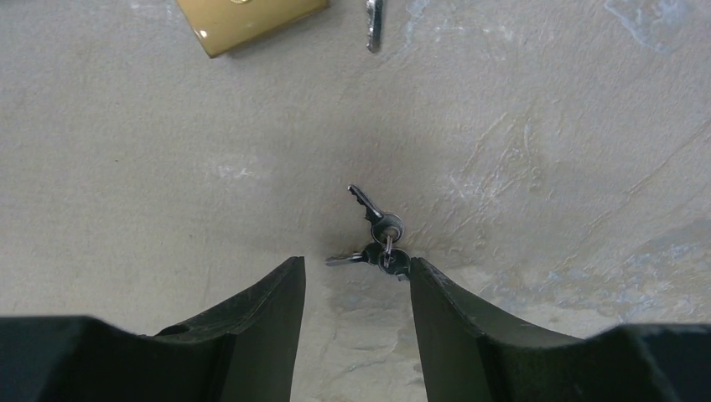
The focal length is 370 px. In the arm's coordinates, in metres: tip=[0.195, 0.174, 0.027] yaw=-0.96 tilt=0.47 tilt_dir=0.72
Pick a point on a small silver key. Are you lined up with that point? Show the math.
Small silver key: pixel (386, 222)
Going straight down, the gripper lands at: (360, 248)
Offset right in the picture ≈ 0.012 m
Offset up in the picture ≈ 0.014 m
Picture right, in the arm's axes = (cos(yaw), sin(yaw)) = (cos(-0.96), sin(-0.96)) = (0.574, -0.819)
Picture up, in the arm's axes = (-sin(yaw), cos(yaw)) = (0.819, 0.574)
Move = offset right · picture right + offset up · picture up = 0.012 · (0.574, -0.819) + 0.014 · (0.819, 0.574) = (0.018, -0.002) m
Target = tip + move = (0.195, 0.174) + (0.018, -0.002) = (0.213, 0.172) m
Length of the move = √(0.018² + (-0.002)²) = 0.018 m
Lined up (within 0.02 m)? 0.018 < 0.02, so yes
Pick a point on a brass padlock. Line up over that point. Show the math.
Brass padlock: pixel (228, 21)
Going straight down, the gripper lands at: (360, 248)
Offset right in the picture ≈ -0.042 m
Offset up in the picture ≈ 0.092 m
Picture right, in the arm's axes = (cos(yaw), sin(yaw)) = (cos(-0.96), sin(-0.96)) = (0.574, -0.819)
Picture up, in the arm's axes = (-sin(yaw), cos(yaw)) = (0.819, 0.574)
Move = offset right · picture right + offset up · picture up = -0.042 · (0.574, -0.819) + 0.092 · (0.819, 0.574) = (0.051, 0.087) m
Target = tip + move = (0.195, 0.174) + (0.051, 0.087) = (0.246, 0.261) m
Length of the move = √(0.051² + 0.087²) = 0.101 m
Lined up already (within 0.02 m)? 0.101 ≥ 0.02, so no
